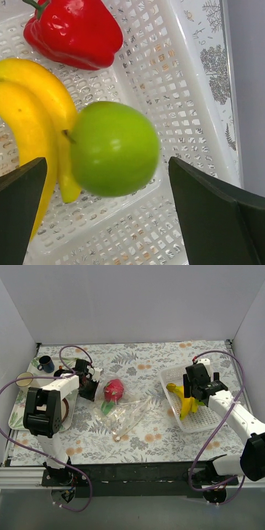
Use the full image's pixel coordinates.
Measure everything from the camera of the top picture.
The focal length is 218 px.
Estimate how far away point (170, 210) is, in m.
0.294
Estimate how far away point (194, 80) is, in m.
0.204
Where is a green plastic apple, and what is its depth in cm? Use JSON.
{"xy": [114, 148], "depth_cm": 18.1}
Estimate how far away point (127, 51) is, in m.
0.267
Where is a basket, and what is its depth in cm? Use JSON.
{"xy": [196, 82], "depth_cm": 20.2}
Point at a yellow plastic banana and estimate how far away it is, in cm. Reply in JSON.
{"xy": [20, 105], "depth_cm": 19.0}
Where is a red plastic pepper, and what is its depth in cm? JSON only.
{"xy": [75, 32], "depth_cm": 19.3}
